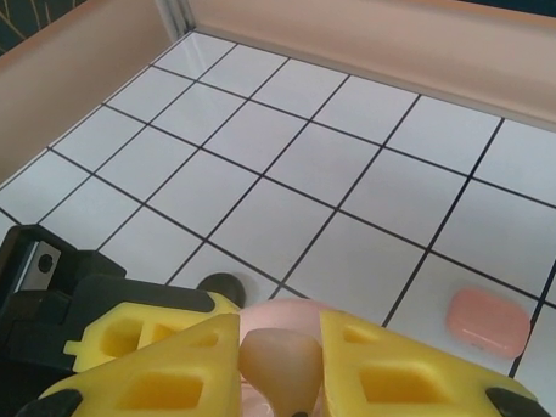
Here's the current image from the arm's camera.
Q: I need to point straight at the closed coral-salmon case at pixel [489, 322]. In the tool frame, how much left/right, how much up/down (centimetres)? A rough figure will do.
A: Move the gripper 17 cm to the right and 21 cm down.
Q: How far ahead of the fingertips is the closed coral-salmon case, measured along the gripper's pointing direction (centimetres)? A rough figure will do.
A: 21 cm.
